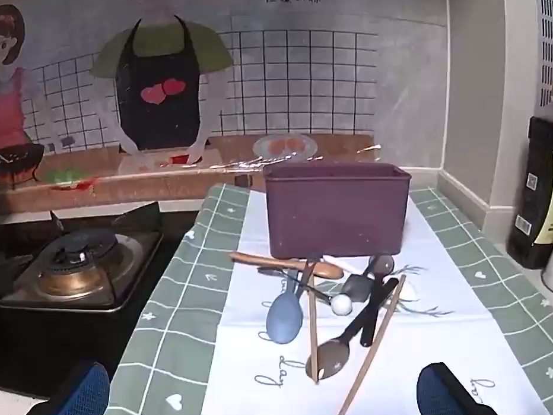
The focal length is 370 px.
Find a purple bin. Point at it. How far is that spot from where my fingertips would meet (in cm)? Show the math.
Where the fingertips would meet: at (261, 350), depth ≈ 13.1 cm
Purple bin: at (324, 208), depth ≈ 44.6 cm
Forward = object depth - fingertip depth = 44.6 - 13.1 = 31.5 cm
Right of the fingertips ≈ 7.8 cm
Down from the fingertips ≈ -9.2 cm
Distance = sqrt(forward^2 + right^2 + down^2) = sqrt(31.5^2 + 7.8^2 + (-9.2)^2) = 33.7 cm
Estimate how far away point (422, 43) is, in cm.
54.3
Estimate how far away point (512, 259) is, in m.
0.457
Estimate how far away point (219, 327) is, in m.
0.359
